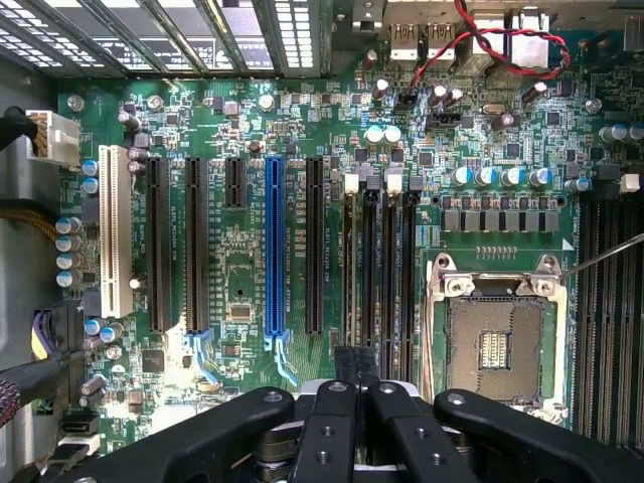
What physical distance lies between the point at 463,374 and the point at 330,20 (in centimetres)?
18.1

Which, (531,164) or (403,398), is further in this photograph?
(531,164)

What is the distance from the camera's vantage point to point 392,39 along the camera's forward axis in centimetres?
18.6

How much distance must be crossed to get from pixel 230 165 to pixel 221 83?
4.4 centimetres

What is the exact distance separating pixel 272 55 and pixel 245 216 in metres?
0.078

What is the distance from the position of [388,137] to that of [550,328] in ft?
0.436

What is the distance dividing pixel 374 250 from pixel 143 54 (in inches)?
5.68

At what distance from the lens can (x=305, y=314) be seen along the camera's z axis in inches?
8.15

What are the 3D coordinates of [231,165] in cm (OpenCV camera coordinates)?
(-4.5, -4.1, 19.9)

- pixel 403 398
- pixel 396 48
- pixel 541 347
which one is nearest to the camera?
pixel 403 398

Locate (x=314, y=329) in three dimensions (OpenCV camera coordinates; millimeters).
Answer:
(-3, 43, 204)

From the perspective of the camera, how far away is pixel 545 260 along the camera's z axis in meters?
0.208

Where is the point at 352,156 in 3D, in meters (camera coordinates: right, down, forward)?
(0.016, -0.046, 0.205)

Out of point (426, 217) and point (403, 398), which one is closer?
point (403, 398)

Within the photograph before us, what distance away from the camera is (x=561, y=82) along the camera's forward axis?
0.204m

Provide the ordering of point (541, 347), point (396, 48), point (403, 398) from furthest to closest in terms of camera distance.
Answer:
1. point (541, 347)
2. point (396, 48)
3. point (403, 398)

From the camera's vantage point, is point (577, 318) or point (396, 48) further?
point (577, 318)

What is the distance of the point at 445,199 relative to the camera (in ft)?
0.674

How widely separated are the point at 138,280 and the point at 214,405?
0.077m

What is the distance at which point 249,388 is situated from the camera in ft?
0.691

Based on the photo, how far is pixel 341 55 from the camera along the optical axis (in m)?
0.203

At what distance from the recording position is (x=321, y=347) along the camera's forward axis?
210 millimetres

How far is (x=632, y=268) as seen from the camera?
8.12 inches
